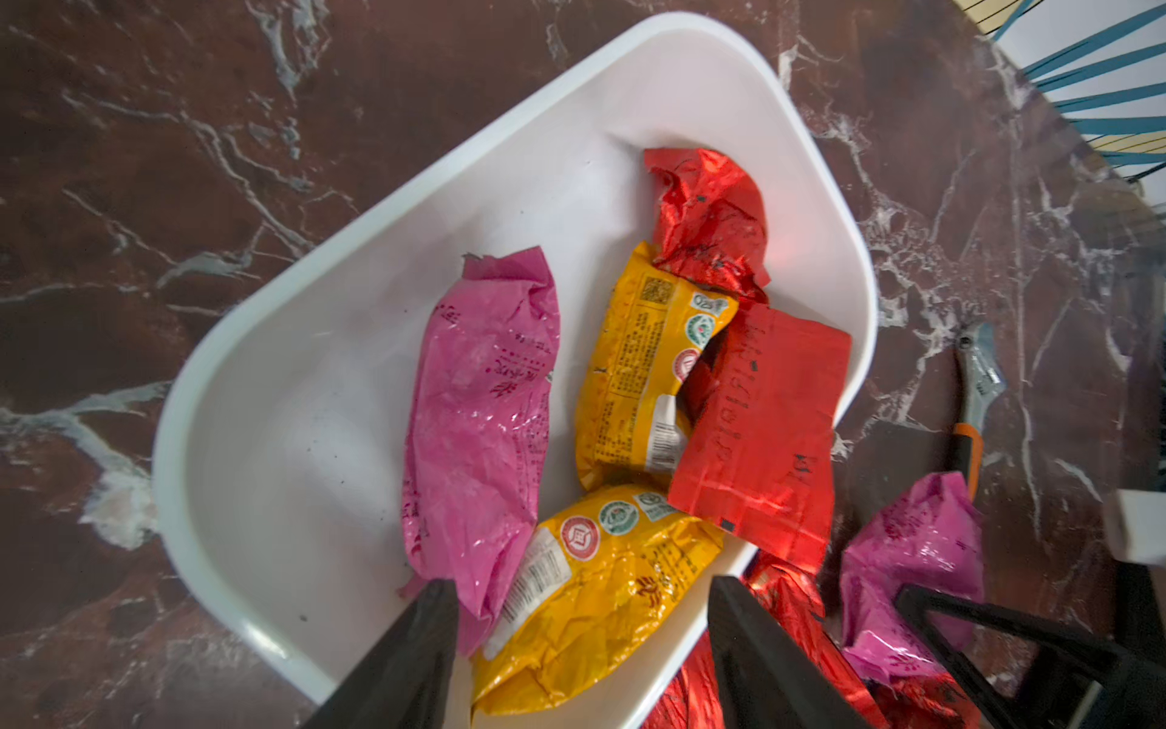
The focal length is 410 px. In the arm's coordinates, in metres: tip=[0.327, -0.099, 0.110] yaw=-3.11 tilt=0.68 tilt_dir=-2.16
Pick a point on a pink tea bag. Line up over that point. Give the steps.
Pink tea bag: pixel (481, 411)
Where the gripper would land: (525, 534)
Error right in the image ≈ -0.015 m
Error up in the image ≈ 0.038 m
Image right, in the arm's axes = (cos(yaw), sin(yaw)) = (cos(-3.11), sin(-3.11)) = (-1.000, -0.032)
Image up, in the arm's axes = (-sin(yaw), cos(yaw)) = (0.032, -1.000)
Move = error right × image right + error up × image up = -0.015 × (-1.000, -0.032) + 0.038 × (0.032, -1.000) = (0.016, -0.038) m
Target = tip + move = (0.327, -0.099) + (0.016, -0.038) = (0.343, -0.137) m
Distance to move = √(0.016² + (-0.038)²) = 0.041 m
Lined up before the move (within 0.02 m)? 0.041 ≥ 0.02, so no
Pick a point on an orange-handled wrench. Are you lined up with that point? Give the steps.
Orange-handled wrench: pixel (970, 435)
Where the gripper would land: (525, 534)
Error right in the image ≈ 0.358 m
Error up in the image ≈ 0.013 m
Image right, in the arm's axes = (cos(yaw), sin(yaw)) = (cos(-3.11), sin(-3.11)) = (-1.000, -0.032)
Image up, in the arm's axes = (-sin(yaw), cos(yaw)) = (0.032, -1.000)
Move = error right × image right + error up × image up = 0.358 × (-1.000, -0.032) + 0.013 × (0.032, -1.000) = (-0.358, -0.024) m
Target = tip + move = (0.327, -0.099) + (-0.358, -0.024) = (-0.031, -0.123) m
Distance to move = √((-0.358)² + (-0.024)²) = 0.359 m
Lined up (within 0.02 m)? 0.359 ≥ 0.02, so no
